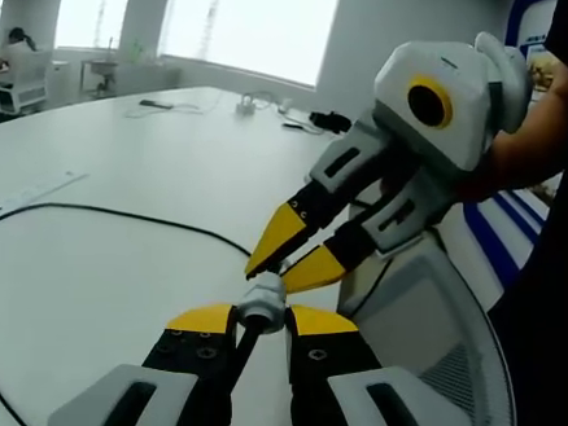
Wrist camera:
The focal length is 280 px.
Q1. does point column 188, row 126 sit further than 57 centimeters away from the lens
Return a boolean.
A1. true

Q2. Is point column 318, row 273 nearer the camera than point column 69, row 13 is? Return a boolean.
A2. true

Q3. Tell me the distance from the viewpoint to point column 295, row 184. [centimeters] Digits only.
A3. 75.6

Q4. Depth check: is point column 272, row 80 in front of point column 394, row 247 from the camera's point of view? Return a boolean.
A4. false

